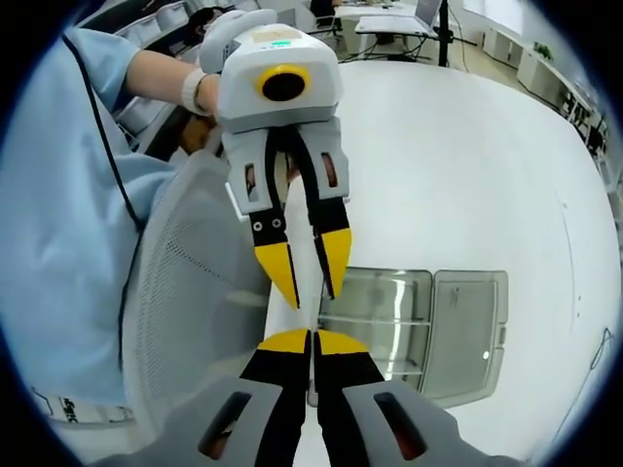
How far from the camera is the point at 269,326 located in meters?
0.253

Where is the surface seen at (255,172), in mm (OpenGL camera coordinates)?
(-37, 43, -126)

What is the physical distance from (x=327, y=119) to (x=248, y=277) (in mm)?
242

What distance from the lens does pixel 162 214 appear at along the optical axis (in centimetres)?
18.5

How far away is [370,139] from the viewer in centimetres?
31.9

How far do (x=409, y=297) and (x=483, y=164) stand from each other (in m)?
0.271

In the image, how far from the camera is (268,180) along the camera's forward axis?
0.423 ft

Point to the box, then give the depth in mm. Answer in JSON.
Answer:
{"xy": [428, 322], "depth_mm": 177}

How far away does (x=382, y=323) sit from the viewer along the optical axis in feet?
0.727

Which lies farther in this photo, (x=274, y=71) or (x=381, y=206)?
(x=381, y=206)

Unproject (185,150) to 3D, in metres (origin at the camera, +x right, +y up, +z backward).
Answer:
(-0.966, 0.671, -1.250)

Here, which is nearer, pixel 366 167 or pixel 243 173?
pixel 243 173

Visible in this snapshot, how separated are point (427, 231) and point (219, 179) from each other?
0.911 ft

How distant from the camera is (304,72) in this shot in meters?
0.078

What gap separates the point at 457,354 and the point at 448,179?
0.248 m

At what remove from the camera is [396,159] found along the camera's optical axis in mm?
293

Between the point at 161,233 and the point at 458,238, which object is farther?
the point at 458,238

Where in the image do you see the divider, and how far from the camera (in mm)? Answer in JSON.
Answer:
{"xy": [307, 306], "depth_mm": 251}

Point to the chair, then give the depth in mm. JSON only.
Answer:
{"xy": [186, 322], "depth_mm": 221}

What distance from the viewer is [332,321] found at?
0.778ft
